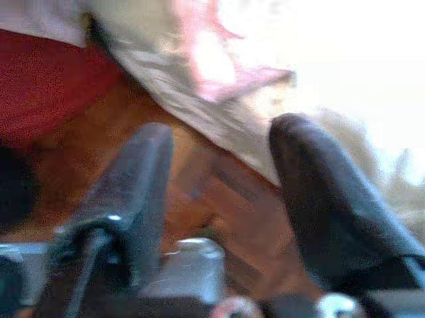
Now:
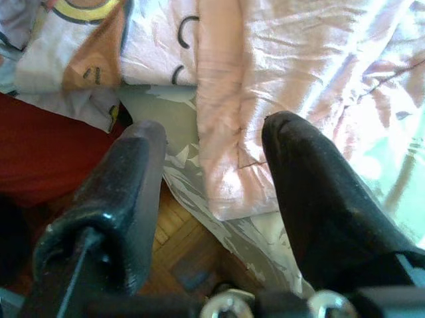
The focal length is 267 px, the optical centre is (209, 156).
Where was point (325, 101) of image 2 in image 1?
out of view
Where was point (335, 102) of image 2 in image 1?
out of view
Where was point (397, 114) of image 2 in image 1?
out of view
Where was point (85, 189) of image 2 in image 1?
on the gripper
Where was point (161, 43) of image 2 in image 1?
out of view
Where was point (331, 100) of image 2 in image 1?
out of view
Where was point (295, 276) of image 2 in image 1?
hidden
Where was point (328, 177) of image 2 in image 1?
on the gripper
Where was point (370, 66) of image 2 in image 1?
out of view
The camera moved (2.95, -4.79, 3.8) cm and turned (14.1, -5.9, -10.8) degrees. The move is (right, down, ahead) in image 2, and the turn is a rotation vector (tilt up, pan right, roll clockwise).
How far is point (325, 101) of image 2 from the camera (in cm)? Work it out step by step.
In image 1: out of view, so can't triangulate
Estimated depth ≈ 21.5 cm
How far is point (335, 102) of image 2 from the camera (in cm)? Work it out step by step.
In image 1: out of view, so can't triangulate
Estimated depth ≈ 21.8 cm
